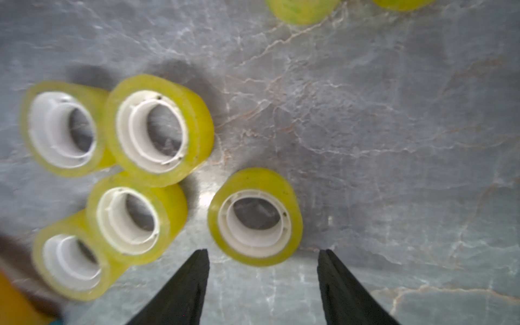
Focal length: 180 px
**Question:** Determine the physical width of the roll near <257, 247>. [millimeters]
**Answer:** Roughly 47 millimeters.

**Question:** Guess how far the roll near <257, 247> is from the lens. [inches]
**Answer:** Roughly 4.0 inches.

